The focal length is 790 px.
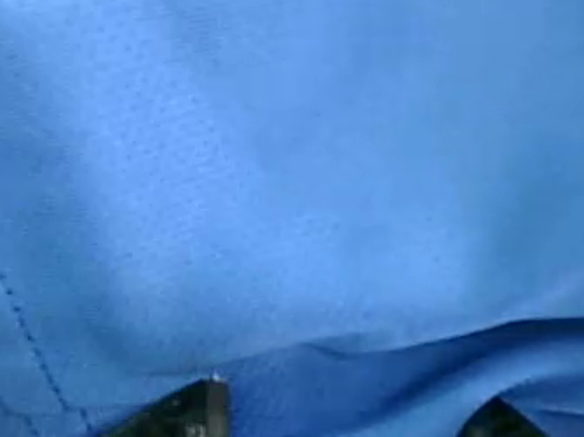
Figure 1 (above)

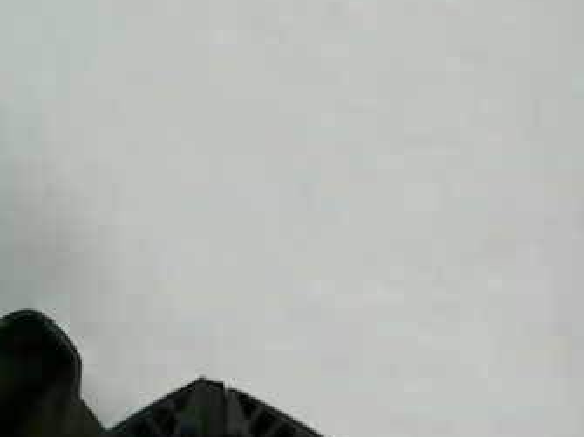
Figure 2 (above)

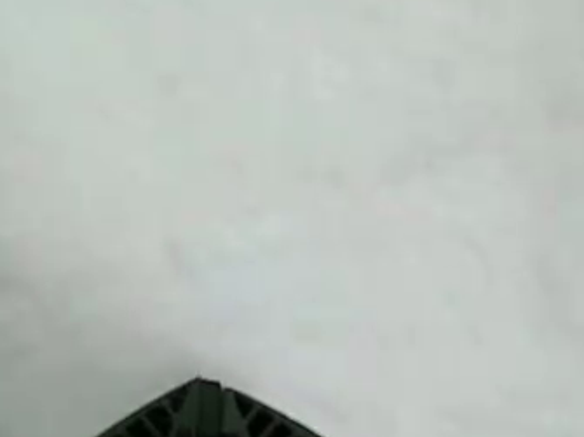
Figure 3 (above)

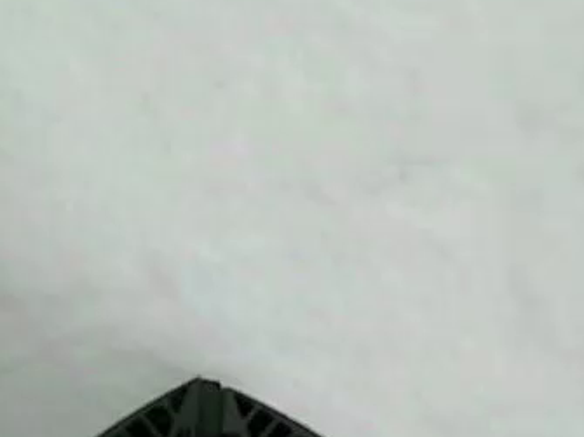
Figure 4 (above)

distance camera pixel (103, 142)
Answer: 142 mm
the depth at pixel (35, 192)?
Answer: 143 mm
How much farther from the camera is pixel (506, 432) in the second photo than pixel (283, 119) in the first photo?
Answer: 76 mm
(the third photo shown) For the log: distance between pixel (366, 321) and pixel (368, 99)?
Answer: 39 mm
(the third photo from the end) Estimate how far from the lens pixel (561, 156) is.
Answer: 160 mm
